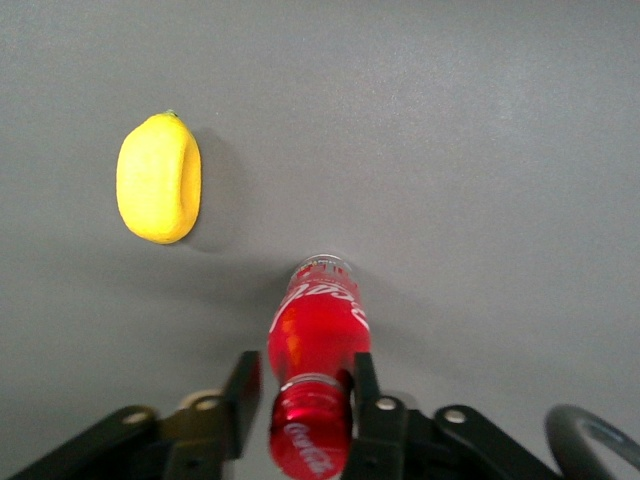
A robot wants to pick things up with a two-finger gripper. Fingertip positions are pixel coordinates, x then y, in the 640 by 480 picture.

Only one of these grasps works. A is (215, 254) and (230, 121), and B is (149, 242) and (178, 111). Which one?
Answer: B

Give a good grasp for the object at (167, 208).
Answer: [[109, 198], [226, 163]]

